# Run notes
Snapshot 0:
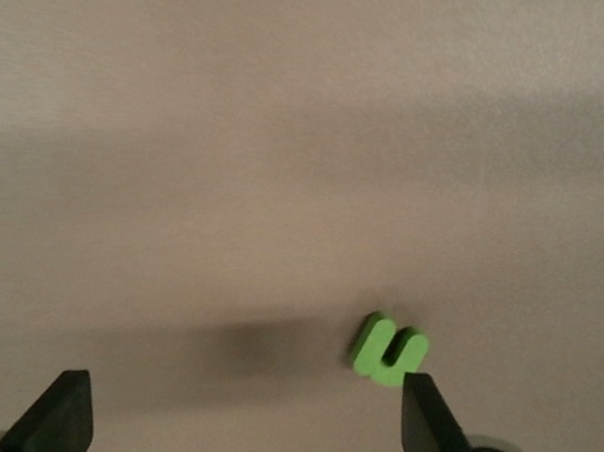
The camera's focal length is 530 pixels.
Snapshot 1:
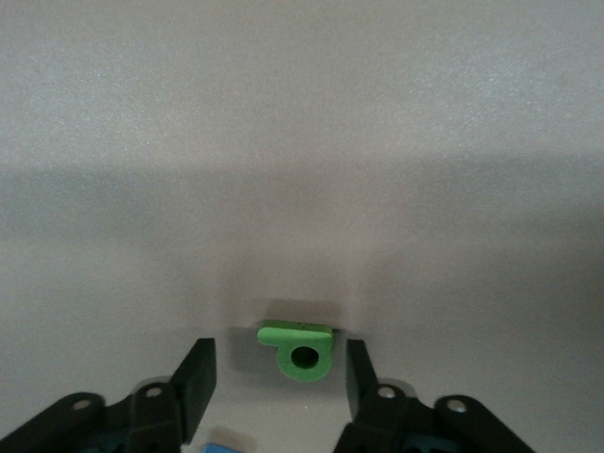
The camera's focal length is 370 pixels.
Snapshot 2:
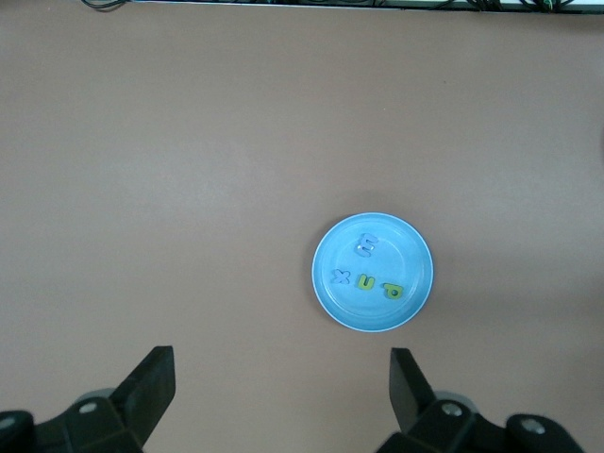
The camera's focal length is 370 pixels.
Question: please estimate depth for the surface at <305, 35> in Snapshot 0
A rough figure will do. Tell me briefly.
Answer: About 18 centimeters from the camera.

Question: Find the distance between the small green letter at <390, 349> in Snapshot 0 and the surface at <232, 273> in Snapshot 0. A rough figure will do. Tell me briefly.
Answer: That's roughly 7 centimeters.

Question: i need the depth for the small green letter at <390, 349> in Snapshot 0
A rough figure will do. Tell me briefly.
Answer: 21 centimeters from the camera.

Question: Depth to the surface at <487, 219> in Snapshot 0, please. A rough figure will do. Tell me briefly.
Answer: About 20 centimeters.

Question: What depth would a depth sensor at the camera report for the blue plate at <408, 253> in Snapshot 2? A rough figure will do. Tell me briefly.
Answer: About 62 centimeters from the camera.

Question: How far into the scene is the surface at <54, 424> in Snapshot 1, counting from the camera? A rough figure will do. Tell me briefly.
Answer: 10 centimeters from the camera.

